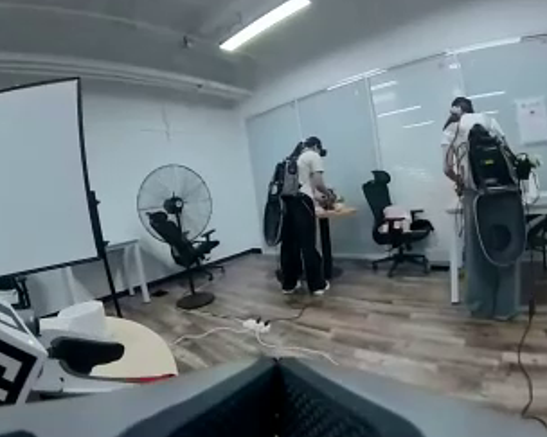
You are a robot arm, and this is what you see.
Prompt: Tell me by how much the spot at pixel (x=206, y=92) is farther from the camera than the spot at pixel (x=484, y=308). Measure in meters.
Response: ~2.3 m

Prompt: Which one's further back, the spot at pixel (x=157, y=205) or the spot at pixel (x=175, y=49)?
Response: the spot at pixel (x=175, y=49)

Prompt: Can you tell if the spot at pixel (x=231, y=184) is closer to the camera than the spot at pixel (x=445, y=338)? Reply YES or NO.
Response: NO

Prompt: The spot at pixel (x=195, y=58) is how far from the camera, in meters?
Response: ~3.8 m

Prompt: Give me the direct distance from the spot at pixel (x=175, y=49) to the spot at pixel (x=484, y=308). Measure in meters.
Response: ~4.7 m

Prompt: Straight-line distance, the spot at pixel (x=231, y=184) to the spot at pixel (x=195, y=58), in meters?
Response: ~2.1 m

